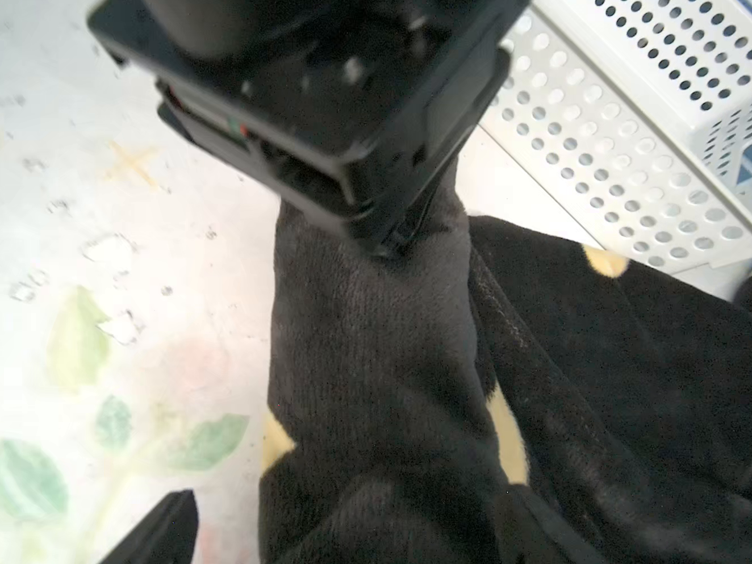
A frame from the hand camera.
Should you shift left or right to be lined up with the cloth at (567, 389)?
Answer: right
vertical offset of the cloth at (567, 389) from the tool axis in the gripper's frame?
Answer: down by 47 mm
